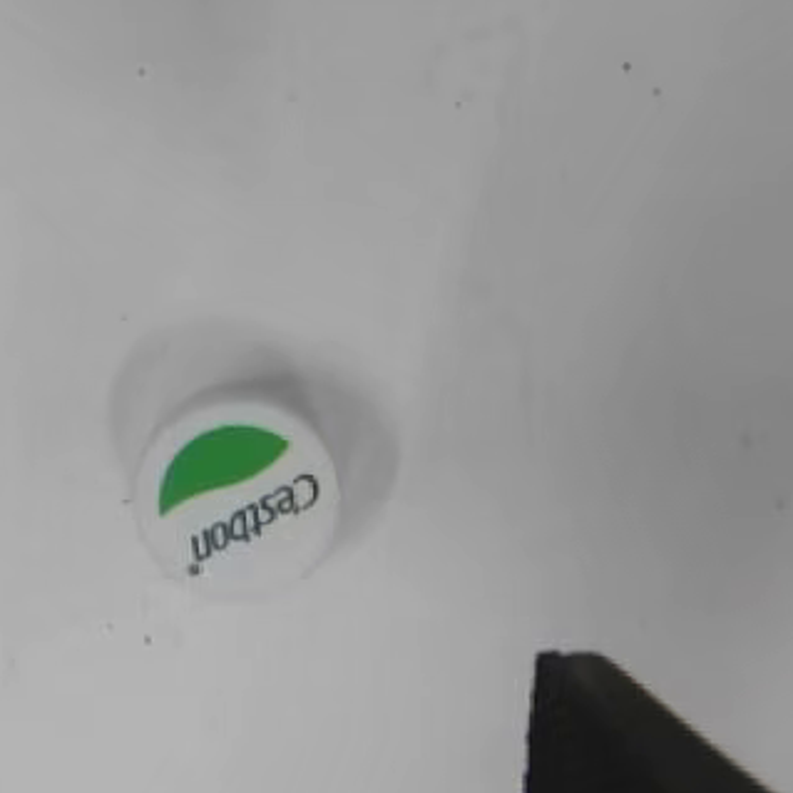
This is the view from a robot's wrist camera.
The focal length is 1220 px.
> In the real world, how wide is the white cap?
It measures about 2.9 centimetres.
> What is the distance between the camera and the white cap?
17.2 centimetres or so.
